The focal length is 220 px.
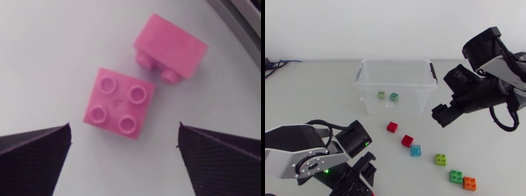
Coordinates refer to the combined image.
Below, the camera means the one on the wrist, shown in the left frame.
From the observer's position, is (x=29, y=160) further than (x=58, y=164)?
No

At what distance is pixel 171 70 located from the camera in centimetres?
11.6

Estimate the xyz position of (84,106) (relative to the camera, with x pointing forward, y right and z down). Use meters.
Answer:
(0.135, -0.028, 0.005)

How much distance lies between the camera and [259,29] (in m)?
0.10

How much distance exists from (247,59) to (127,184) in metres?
0.11

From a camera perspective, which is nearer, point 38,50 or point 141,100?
point 141,100

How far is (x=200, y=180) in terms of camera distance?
8.5 cm

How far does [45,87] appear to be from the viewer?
137mm

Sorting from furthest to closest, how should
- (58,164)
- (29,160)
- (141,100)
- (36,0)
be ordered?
(36,0) → (141,100) → (58,164) → (29,160)

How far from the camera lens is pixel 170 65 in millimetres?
113

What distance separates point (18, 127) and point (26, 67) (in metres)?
0.04

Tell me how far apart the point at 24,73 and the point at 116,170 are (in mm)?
89

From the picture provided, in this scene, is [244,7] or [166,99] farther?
[166,99]

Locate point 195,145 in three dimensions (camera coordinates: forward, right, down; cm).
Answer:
(9.0, 2.8, 2.1)

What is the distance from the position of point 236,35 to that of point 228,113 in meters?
0.05

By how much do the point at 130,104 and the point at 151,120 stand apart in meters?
0.02

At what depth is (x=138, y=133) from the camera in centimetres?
11.9

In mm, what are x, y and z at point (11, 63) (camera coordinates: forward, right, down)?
(139, -85, -23)

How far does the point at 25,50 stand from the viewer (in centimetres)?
13.8

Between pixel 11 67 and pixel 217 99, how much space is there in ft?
0.46

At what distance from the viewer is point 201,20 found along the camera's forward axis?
5.05 inches

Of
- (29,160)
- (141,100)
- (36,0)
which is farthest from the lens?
(36,0)

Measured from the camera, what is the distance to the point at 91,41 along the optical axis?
0.13 m
